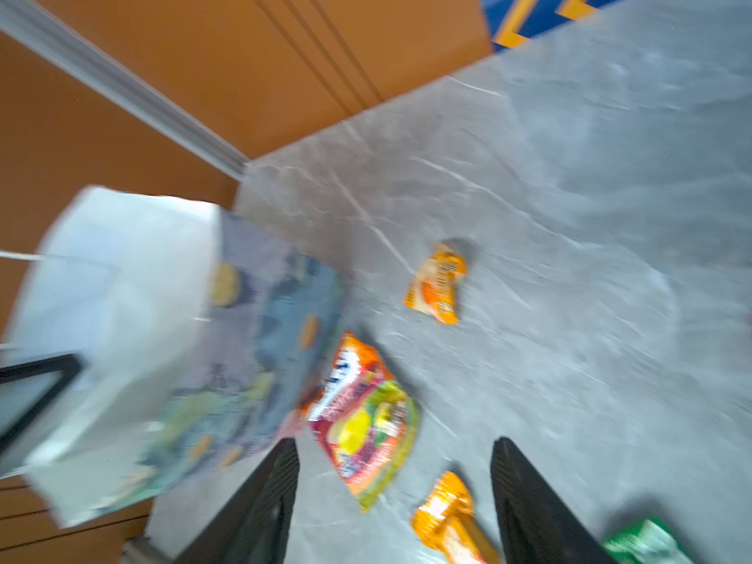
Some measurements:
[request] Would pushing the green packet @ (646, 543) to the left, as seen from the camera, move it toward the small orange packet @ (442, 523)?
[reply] yes
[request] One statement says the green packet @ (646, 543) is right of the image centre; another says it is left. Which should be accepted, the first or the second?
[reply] the first
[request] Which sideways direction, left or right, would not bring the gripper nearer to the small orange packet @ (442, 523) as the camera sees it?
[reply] left
